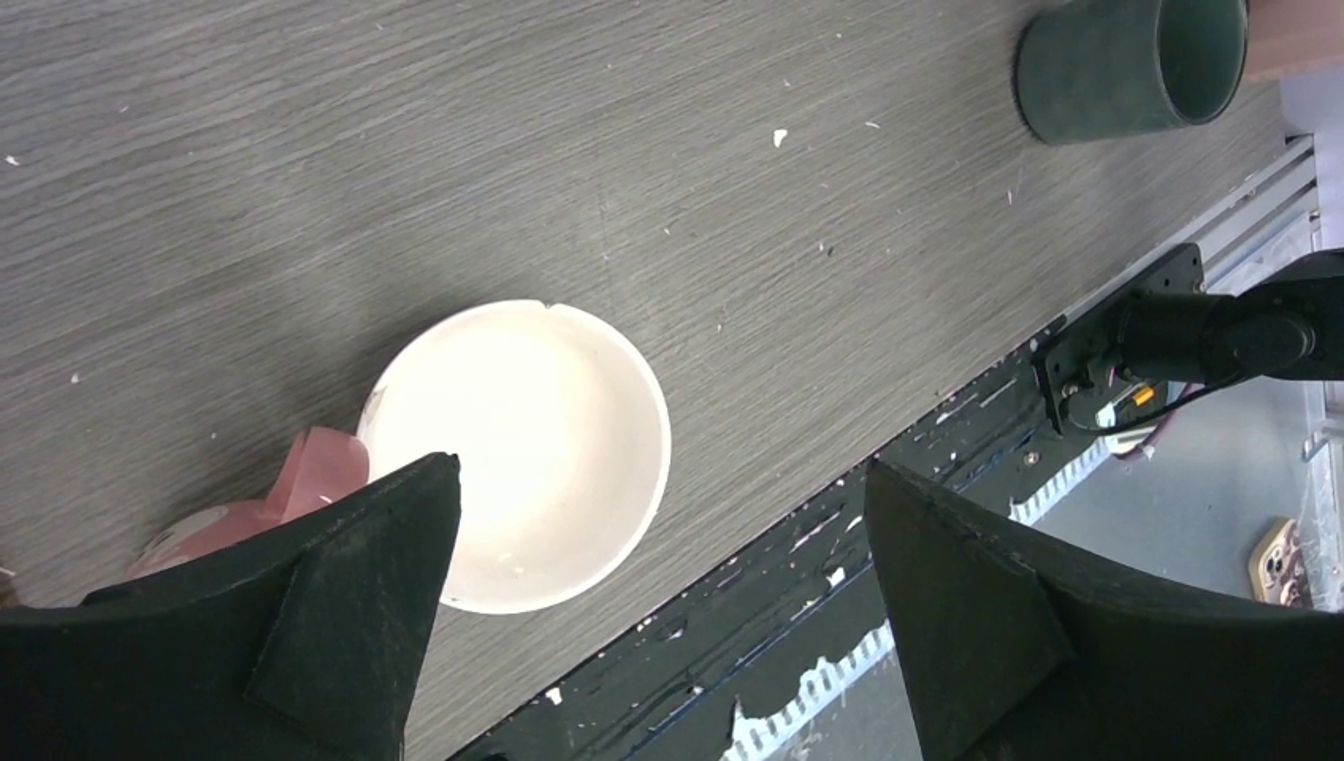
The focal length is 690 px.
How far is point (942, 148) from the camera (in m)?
0.406
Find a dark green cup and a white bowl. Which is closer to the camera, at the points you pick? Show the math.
Dark green cup: at (1132, 64), depth ≈ 36.2 cm
White bowl: at (520, 389), depth ≈ 29.3 cm
Comparison: 29.3 < 36.2
Closer to the camera: white bowl
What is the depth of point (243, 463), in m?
0.261
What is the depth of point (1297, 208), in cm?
61.3
